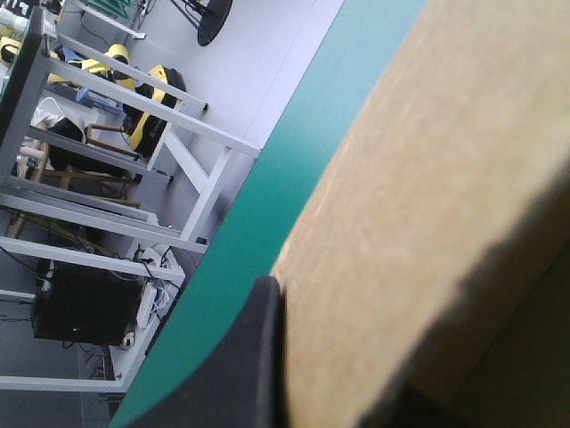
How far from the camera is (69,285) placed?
2.39m

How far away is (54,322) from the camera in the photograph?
7.819ft

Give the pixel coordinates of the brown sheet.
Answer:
(427, 179)

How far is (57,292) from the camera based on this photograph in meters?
2.36

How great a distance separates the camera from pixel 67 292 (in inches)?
94.05

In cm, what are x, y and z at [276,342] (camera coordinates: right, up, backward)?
(-0.1, -3.0, -8.9)

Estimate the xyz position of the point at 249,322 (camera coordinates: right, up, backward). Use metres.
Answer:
(-0.007, -0.027, -0.091)

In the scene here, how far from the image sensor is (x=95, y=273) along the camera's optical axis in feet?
8.04

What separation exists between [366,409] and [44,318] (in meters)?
2.69

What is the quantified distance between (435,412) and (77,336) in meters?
2.77

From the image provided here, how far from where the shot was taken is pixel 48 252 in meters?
2.02

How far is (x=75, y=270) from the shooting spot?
239.2 centimetres

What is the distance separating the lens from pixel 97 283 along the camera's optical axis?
2.47 metres
